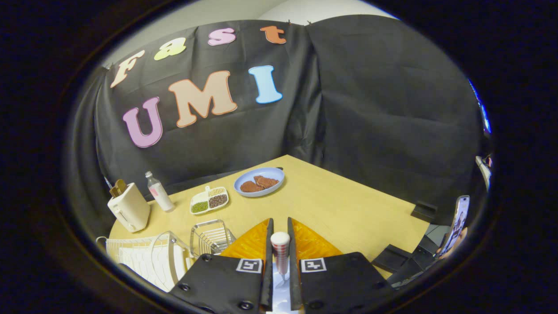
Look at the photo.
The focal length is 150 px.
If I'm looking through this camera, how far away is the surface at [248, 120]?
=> roughly 85.0cm
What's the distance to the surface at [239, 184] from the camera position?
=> roughly 60.5cm
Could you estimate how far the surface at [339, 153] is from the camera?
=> roughly 102.0cm
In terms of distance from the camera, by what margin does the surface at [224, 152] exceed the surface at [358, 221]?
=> roughly 55.1cm
